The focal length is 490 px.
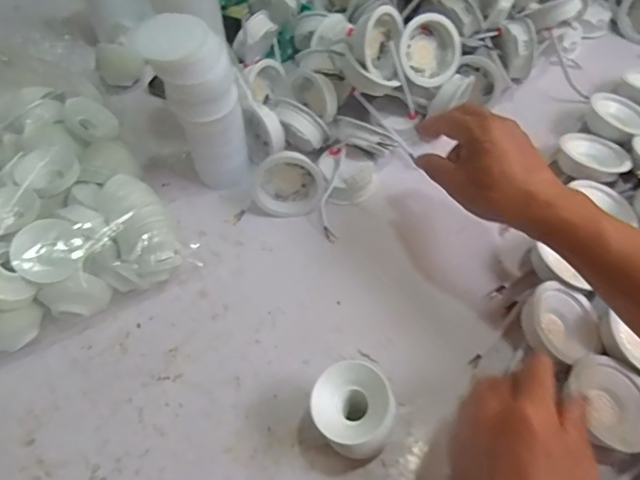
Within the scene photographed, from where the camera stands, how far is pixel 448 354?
0.432 metres

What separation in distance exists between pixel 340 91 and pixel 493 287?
0.907ft

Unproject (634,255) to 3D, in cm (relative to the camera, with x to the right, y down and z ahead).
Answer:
(20.1, 1.0, 31.3)

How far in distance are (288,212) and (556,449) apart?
1.081 feet

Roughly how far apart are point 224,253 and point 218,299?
0.167 feet

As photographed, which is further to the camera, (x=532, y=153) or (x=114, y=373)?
(x=114, y=373)

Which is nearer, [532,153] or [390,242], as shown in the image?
[532,153]

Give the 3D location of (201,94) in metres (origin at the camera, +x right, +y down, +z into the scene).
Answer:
(-0.105, -0.129, 0.435)

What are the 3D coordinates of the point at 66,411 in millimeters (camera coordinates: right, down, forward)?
(-220, 149, 424)

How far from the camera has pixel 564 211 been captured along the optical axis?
340 millimetres

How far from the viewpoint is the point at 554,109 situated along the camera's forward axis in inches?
23.07

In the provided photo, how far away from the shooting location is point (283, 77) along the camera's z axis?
1.912ft

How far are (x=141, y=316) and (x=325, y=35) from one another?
0.376 metres

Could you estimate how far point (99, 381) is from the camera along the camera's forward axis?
1.431ft

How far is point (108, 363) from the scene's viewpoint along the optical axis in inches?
17.54

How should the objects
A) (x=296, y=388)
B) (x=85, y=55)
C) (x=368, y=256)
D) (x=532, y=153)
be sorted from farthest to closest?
(x=85, y=55)
(x=368, y=256)
(x=296, y=388)
(x=532, y=153)

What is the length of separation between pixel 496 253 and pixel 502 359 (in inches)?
4.49

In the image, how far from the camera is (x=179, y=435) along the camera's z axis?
41.1 centimetres

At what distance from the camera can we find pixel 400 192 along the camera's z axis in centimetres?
52.9

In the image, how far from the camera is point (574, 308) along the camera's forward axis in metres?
0.432

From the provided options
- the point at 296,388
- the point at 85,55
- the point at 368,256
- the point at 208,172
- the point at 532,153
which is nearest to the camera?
the point at 532,153

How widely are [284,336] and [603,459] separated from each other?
0.909 ft

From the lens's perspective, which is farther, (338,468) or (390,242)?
(390,242)
